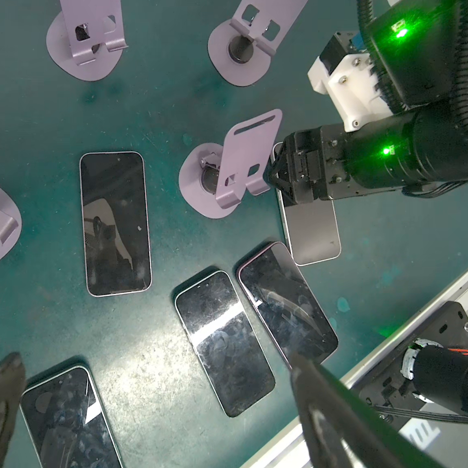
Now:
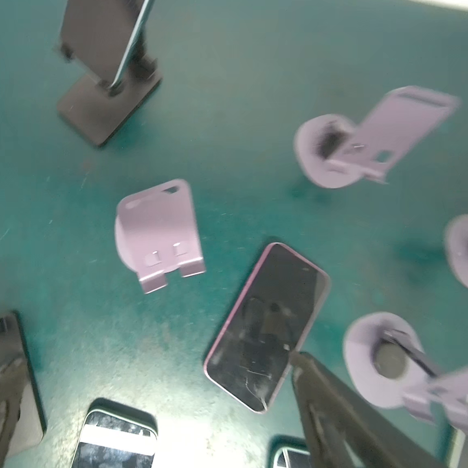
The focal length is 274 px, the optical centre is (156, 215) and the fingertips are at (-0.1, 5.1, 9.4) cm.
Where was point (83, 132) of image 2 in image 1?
out of view
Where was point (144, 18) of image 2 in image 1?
out of view
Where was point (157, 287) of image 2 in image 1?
out of view
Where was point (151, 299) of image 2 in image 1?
[13, 278]
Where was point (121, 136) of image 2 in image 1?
out of view
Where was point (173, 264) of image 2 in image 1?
out of view
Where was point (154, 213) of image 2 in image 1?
out of view
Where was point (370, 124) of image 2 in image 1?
[67, 3]
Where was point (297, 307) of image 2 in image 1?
[129, 193]
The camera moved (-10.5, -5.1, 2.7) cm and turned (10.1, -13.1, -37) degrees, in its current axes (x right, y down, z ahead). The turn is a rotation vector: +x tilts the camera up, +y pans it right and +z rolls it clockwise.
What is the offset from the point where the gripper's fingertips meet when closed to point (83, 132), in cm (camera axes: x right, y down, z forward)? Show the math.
Match in image 1: out of view, so can't triangulate
Estimated depth ≈ 30.7 cm
Right of the camera ≈ -8.1 cm
Down from the camera ≈ -8.6 cm
Offset = (right, down, depth) - fingertips = (-8.1, -8.6, 30.7) - (-0.1, 5.1, 9.4) = (-8.0, -13.7, 21.3) cm
Would closing now pinch that exact spot? no
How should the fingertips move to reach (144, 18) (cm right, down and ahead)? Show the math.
Match in image 1: out of view, so can't triangulate
Estimated depth ≈ 21.8 cm
Right of the camera ≈ -0.9 cm
Down from the camera ≈ -14.6 cm
Offset = (right, down, depth) - fingertips = (-0.9, -14.6, 21.8) - (-0.1, 5.1, 9.4) = (-0.8, -19.7, 12.4) cm
Would closing now pinch that exact spot? no
